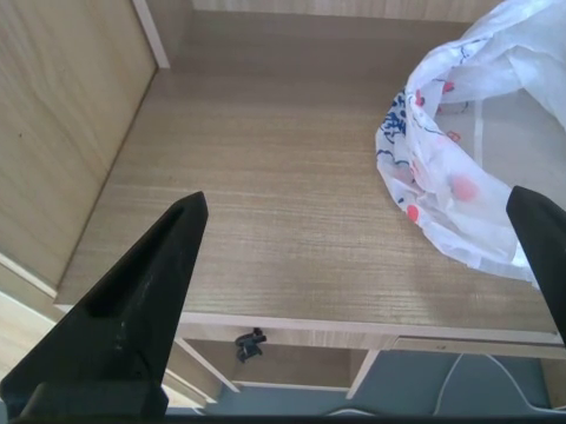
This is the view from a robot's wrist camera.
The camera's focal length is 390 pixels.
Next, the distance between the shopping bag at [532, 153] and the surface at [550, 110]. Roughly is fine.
7 cm.
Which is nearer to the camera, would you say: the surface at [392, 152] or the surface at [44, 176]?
The surface at [44, 176].
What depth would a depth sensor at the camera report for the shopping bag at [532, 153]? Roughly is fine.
40 cm.
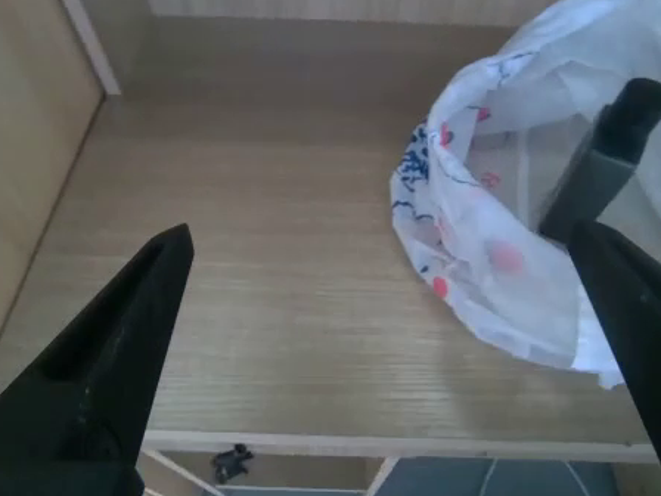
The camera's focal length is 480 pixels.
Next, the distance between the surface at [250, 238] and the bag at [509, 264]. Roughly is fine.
19 cm.
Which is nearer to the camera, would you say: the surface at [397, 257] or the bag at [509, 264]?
The bag at [509, 264].
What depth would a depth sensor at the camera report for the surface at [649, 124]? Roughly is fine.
30 cm.
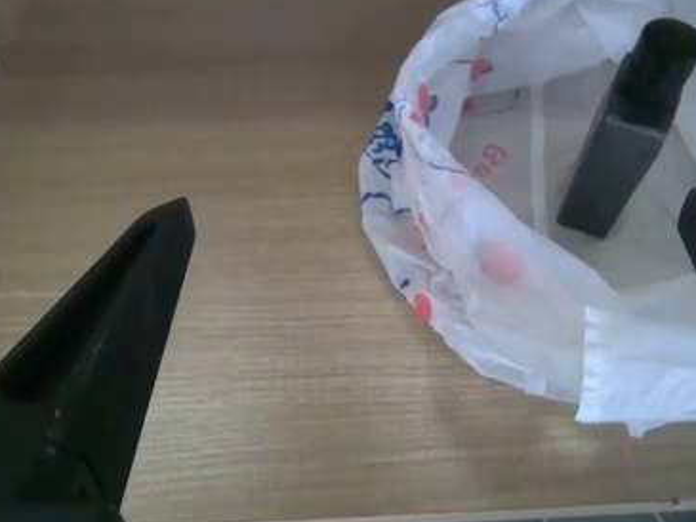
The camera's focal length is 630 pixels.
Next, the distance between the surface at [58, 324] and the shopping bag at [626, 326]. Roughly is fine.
21 cm.
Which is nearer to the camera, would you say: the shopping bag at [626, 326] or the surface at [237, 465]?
The shopping bag at [626, 326].
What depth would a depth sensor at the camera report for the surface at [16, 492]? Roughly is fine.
7 cm.
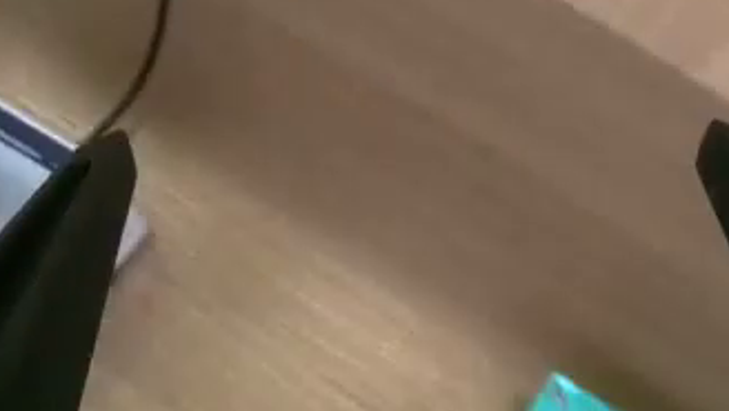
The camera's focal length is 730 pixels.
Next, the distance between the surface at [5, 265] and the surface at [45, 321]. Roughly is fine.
1 cm.
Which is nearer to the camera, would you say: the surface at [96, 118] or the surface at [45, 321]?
The surface at [45, 321].
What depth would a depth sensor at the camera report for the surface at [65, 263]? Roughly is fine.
9 cm.
